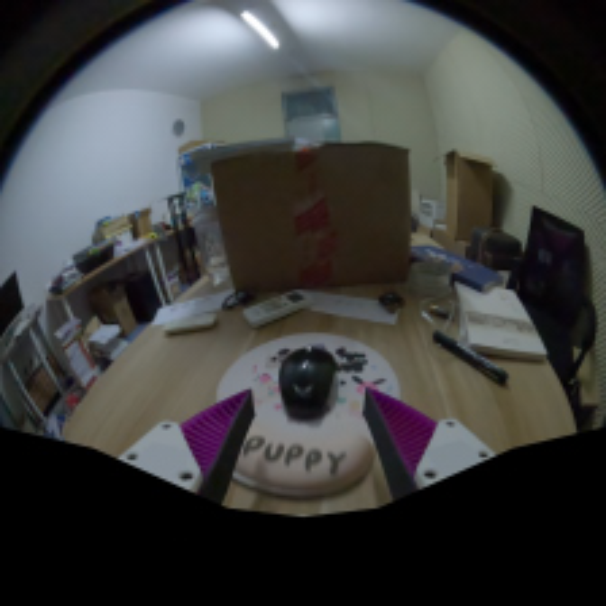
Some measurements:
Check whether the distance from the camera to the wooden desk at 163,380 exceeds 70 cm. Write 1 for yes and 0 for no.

0

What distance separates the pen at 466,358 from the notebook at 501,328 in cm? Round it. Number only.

11

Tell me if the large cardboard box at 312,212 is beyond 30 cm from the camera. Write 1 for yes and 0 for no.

1

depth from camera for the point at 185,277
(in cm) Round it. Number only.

269

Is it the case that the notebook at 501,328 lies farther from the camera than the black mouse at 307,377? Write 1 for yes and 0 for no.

1

